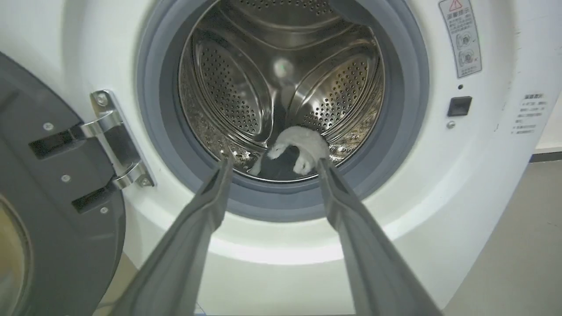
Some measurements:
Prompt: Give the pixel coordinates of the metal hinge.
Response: (116, 145)

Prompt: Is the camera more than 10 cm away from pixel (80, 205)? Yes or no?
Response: yes

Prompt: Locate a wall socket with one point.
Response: The camera can't see the wall socket from here.

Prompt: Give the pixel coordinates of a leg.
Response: I can't spot any leg.

